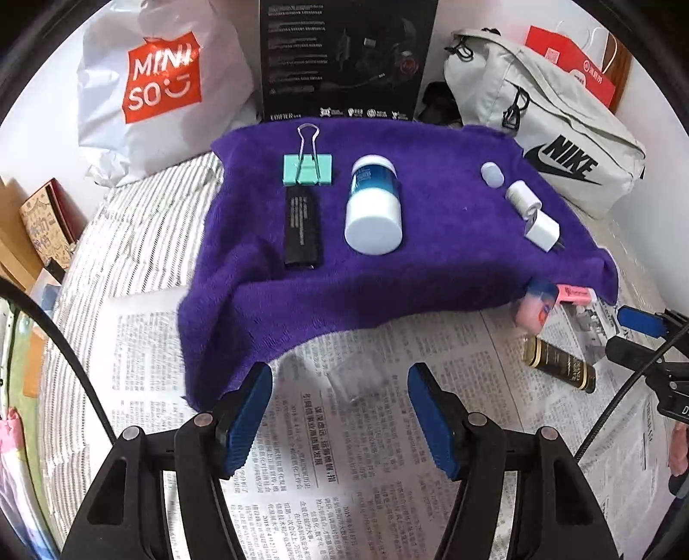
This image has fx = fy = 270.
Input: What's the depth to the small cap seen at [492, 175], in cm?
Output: 22.9 cm.
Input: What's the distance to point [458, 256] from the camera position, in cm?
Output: 18.0 cm.
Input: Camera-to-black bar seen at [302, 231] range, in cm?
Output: 16.8 cm.
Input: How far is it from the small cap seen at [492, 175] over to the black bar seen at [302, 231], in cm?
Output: 21.8 cm.
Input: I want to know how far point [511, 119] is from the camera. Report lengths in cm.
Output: 22.4 cm.
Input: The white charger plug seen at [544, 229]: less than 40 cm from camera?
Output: Yes.
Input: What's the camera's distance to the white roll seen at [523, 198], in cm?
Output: 20.1 cm.
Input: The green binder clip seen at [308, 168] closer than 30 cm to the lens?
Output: Yes.
